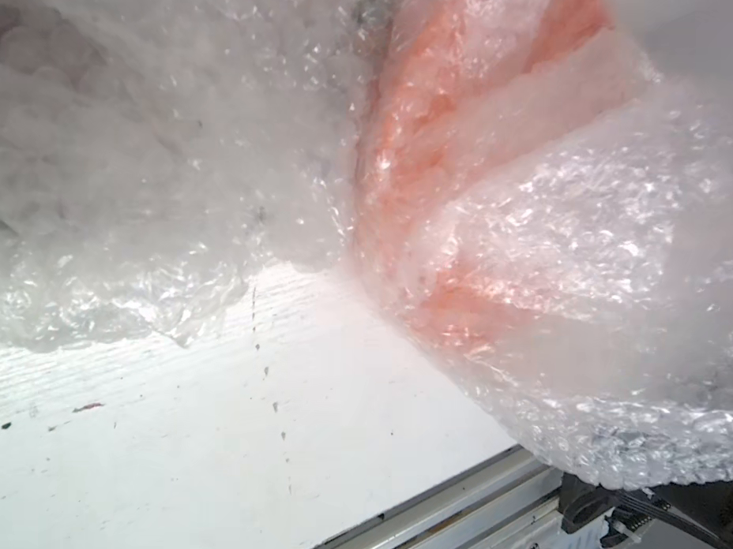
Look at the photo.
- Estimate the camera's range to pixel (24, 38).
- roughly 11.1cm
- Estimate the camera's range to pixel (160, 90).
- roughly 12.5cm
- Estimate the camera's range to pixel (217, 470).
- roughly 22.1cm
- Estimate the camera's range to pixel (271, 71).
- roughly 14.3cm
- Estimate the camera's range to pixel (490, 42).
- roughly 17.8cm
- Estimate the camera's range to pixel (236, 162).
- roughly 13.9cm
